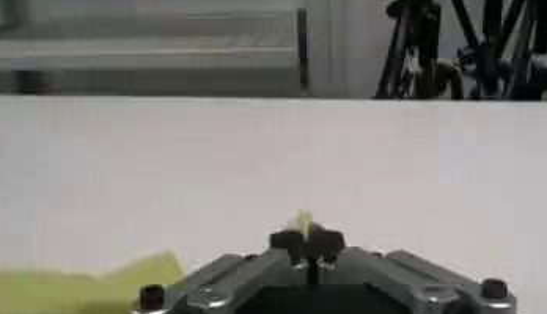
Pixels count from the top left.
1. Depth-wise, the spot at pixel (96, 49) or the spot at pixel (253, 80): which comes first?
Options: the spot at pixel (253, 80) | the spot at pixel (96, 49)
the spot at pixel (96, 49)
2. Out of the spot at pixel (121, 55) and the spot at pixel (256, 131), which is closer in?
Options: the spot at pixel (256, 131) | the spot at pixel (121, 55)
the spot at pixel (256, 131)
3. Estimate how far from the lens the spot at pixel (41, 8) is.
Options: 0.46 meters | 0.84 meters | 2.83 meters | 1.54 meters
1.54 meters
4. Tell me if the spot at pixel (360, 18) is beyond 0.7 meters from the camera.
Options: Yes | No
Yes
